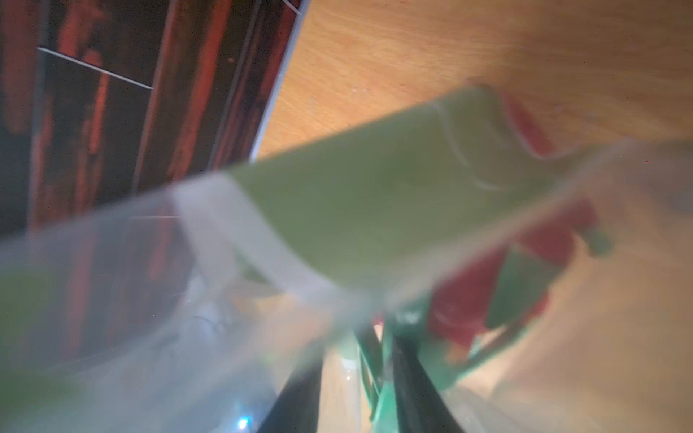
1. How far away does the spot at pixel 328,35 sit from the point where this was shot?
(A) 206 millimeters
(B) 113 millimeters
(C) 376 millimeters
(C)
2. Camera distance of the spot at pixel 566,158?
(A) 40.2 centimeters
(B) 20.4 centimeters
(B)
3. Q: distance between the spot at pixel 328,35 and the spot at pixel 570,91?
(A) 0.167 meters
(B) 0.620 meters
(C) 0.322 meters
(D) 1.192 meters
(C)
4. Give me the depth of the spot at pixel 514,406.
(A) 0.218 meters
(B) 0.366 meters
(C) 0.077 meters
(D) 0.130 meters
(A)
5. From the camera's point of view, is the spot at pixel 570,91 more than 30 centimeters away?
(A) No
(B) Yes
(A)
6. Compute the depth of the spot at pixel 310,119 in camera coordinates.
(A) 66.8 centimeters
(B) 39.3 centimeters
(B)
